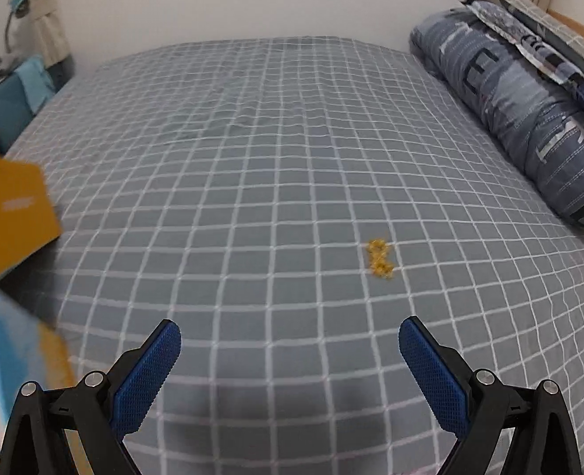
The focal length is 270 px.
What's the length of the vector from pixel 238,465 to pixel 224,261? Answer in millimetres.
Roughly 210 millimetres.
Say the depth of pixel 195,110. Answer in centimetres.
Roughly 54.4 centimetres.
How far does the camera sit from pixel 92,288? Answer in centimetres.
Roughly 25.4 centimetres.
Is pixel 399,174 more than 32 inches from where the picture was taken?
No.
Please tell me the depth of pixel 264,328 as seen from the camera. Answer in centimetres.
Roughly 24.4 centimetres.
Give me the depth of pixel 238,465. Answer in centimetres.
Roughly 16.3 centimetres.
